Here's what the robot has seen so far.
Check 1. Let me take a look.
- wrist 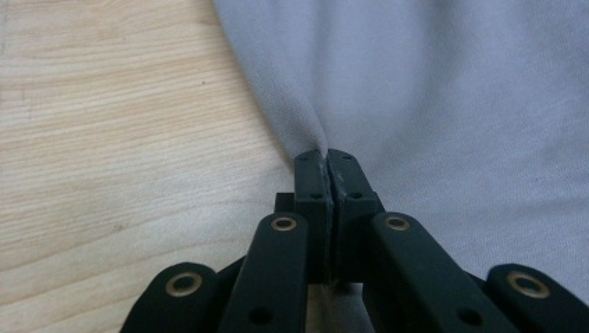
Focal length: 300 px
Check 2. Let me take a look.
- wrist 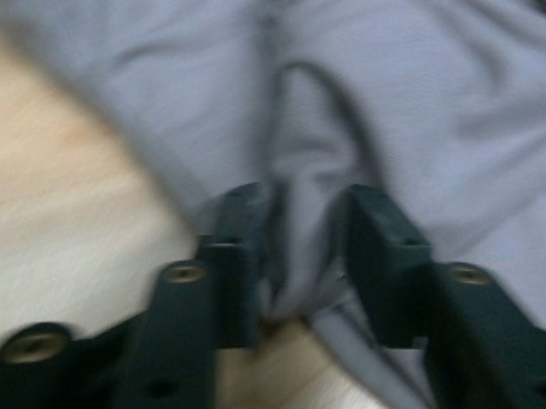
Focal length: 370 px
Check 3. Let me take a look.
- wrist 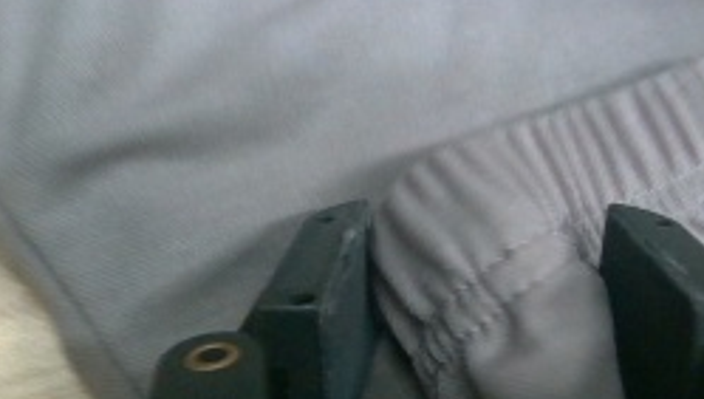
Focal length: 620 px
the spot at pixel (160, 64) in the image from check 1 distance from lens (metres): 0.14
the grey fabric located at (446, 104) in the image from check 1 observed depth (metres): 0.12
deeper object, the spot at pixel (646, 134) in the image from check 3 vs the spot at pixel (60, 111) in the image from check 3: spot at pixel (646, 134) in the image from check 3
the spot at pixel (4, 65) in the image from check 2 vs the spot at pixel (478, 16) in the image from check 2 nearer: spot at pixel (4, 65) in the image from check 2
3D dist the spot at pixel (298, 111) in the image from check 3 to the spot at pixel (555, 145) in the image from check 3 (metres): 0.05
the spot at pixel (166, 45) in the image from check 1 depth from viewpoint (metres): 0.15
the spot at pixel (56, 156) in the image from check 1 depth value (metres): 0.12
